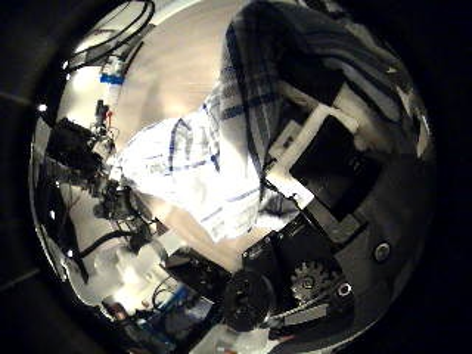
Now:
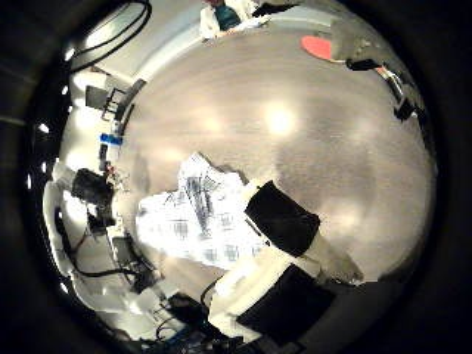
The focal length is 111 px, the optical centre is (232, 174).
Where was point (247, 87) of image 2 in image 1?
out of view
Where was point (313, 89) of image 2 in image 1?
out of view
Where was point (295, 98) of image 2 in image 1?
out of view
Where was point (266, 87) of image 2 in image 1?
out of view
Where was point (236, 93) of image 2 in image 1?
out of view
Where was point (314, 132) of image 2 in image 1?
out of view
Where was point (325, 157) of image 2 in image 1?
out of view
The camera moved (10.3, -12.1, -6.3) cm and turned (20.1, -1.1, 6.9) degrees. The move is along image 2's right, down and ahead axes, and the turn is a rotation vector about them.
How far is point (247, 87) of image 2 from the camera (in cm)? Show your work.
Same point in image 1: out of view, so can't triangulate
Depth by eye ≈ 23.6 cm
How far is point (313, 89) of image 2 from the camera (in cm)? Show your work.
Same point in image 1: out of view, so can't triangulate
Depth by eye ≈ 16.8 cm
